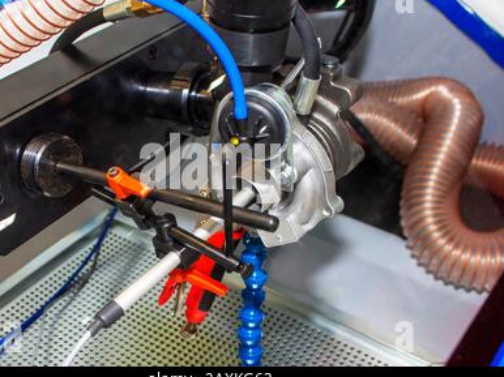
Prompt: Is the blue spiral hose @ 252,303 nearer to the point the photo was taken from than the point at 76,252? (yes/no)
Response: yes

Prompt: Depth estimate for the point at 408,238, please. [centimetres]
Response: Depth: 115.4 centimetres.

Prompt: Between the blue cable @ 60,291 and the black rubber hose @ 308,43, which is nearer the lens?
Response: The black rubber hose is the nearer one.

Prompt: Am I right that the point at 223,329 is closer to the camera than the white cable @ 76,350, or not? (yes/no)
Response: no

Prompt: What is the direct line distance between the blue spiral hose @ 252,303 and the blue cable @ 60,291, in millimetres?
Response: About 312 millimetres.

